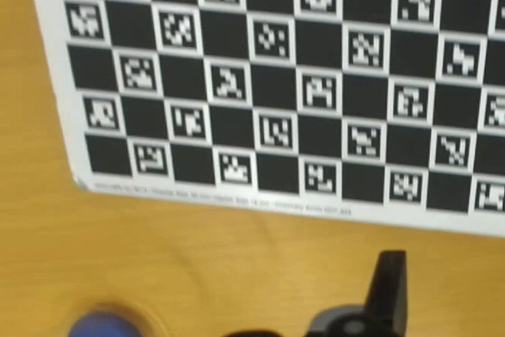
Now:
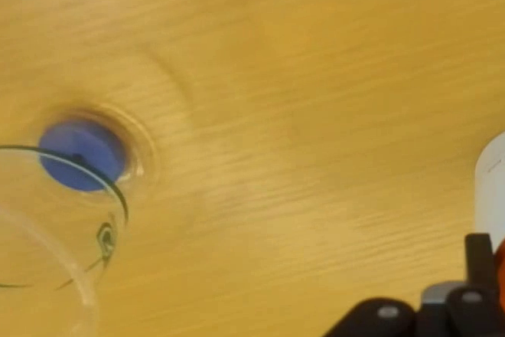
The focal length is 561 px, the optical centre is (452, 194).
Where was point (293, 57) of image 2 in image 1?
[310, 290]
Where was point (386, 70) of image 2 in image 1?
hidden
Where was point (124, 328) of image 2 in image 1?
out of view
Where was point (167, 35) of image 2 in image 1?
[202, 256]
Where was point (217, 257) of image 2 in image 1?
out of view
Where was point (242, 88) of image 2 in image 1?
[259, 308]
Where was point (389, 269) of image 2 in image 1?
out of view
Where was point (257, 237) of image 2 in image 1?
out of view
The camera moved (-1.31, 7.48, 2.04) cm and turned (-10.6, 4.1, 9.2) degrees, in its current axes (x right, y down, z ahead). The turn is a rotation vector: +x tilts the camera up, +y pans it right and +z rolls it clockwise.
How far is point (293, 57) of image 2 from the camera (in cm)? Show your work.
Match in image 1: (310, 290)
Lens distortion: small
With the camera's turn undone = (310, 290) rotated by (10.6, -4.1, -9.2) degrees = (279, 211)
Parallax in y = 211 - 57 = 154 px
Pixels from centre = 211 - 194 = 17 px
Depth = (focal length * move down - pixels from centre * move ahead) / parallax = (561 * 7.48 - 17 * 2.04) / 154 = (4196.28 - 34.68) / 154 = 4161.6 / 154 = 27.0 cm
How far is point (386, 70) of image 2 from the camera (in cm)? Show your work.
Match in image 1: hidden, so can't triangulate
Depth: about 27.7 cm
